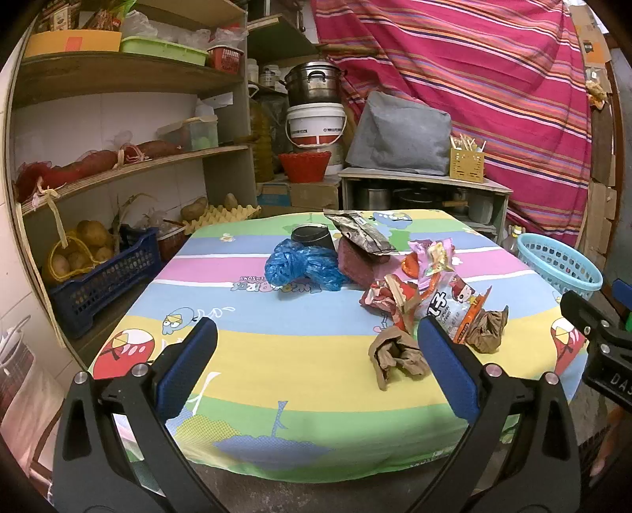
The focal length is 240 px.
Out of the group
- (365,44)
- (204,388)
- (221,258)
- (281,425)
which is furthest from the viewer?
(365,44)

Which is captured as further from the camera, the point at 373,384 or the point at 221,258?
the point at 221,258

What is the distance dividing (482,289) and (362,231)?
21.3 cm

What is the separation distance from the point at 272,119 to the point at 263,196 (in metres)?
0.507

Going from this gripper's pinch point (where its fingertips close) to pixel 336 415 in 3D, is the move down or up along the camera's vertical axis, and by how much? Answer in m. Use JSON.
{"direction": "down", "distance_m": 0.102}

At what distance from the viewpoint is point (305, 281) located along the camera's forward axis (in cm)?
37.1

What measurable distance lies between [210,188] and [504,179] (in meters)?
1.541

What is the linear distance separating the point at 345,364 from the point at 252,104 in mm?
1105

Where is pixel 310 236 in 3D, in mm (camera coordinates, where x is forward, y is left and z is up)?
(352, 8, 22)

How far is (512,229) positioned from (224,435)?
4.870ft

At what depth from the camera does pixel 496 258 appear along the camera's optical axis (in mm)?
379

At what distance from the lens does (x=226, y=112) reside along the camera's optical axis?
0.840 meters

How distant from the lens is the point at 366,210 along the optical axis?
3.617 feet

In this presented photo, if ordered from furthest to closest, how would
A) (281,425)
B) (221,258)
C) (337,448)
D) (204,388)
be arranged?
(221,258) > (204,388) > (281,425) > (337,448)

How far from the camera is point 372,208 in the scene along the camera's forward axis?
1.088 metres

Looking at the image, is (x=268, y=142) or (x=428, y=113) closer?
(x=428, y=113)

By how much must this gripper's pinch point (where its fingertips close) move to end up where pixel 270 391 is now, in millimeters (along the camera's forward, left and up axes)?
(64, 41, -94)

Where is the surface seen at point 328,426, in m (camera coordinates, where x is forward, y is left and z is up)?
(0.160, -0.010, -0.142)

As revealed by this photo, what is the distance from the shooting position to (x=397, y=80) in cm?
102.5

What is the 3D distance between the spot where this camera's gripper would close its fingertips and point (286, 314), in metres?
0.179

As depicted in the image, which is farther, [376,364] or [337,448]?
[376,364]

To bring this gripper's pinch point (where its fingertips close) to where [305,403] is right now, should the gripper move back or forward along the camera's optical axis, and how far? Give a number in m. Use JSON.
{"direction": "forward", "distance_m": 0.053}

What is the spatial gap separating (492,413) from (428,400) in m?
0.159

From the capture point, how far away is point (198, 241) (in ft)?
1.778

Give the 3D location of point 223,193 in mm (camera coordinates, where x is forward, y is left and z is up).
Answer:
(1011, 408, 255)

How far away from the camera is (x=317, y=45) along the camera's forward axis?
1.027m

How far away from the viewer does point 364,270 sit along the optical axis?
13.61 inches
